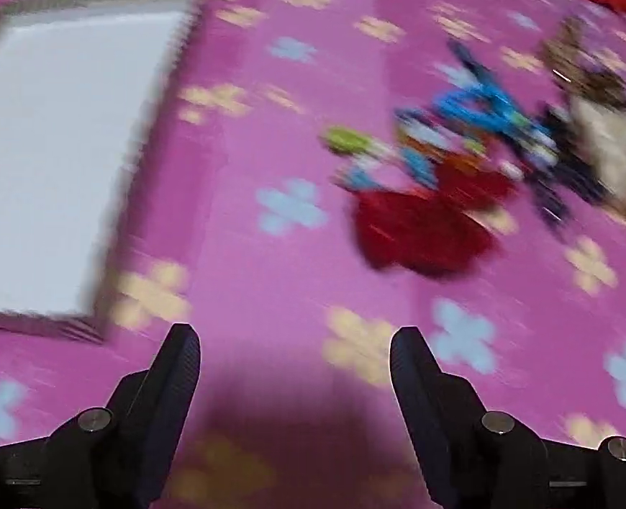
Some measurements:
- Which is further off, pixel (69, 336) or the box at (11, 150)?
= box at (11, 150)
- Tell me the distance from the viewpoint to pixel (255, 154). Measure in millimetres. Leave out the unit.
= 270
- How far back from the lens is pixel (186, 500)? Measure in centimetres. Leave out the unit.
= 16.2
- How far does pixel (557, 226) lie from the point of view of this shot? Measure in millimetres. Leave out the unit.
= 263
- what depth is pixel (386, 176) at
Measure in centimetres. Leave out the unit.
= 27.0
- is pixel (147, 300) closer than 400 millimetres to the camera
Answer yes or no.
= Yes
